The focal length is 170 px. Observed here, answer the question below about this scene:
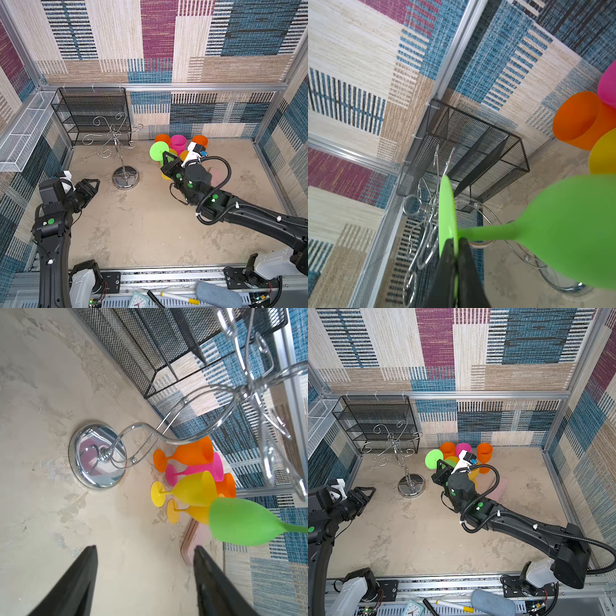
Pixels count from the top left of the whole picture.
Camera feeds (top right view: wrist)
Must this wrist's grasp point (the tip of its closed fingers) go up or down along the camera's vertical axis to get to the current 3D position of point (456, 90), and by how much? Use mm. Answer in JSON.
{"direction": "up", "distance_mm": 217}

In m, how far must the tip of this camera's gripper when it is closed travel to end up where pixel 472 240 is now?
0.025

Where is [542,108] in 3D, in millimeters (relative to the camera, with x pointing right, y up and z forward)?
(231, 125, 509)

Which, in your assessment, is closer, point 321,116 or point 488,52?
point 488,52

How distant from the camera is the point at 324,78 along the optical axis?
46.0 cm

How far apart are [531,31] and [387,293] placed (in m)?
0.767

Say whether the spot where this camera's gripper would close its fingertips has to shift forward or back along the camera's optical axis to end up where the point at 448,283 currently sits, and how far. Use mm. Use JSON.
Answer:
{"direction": "back", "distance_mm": 30}

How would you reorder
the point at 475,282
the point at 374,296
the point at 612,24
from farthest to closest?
the point at 374,296, the point at 612,24, the point at 475,282

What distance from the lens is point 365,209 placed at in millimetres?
618

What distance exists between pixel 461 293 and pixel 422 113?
519 mm

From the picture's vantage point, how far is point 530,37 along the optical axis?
39.3 cm

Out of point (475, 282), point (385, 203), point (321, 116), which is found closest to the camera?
point (475, 282)

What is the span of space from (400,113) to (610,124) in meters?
0.502

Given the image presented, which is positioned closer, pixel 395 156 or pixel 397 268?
pixel 397 268

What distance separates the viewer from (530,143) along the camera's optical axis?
0.602 metres

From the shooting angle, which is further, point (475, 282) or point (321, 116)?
point (321, 116)

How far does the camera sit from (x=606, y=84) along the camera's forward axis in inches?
10.76

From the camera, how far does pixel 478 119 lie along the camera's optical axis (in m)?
0.494

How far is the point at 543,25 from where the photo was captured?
0.376 meters

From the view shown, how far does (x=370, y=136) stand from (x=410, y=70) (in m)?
0.300

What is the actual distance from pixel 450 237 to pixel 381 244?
539mm

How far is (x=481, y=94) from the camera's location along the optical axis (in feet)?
1.618

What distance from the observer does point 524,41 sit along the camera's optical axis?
1.310ft

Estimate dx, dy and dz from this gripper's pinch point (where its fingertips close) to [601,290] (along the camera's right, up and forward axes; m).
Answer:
(0.255, -0.180, 0.230)

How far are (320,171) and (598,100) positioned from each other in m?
0.808

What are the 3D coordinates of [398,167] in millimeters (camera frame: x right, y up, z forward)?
(-272, -52, 727)

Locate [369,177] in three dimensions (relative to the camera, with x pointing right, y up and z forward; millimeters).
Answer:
(-375, -86, 685)
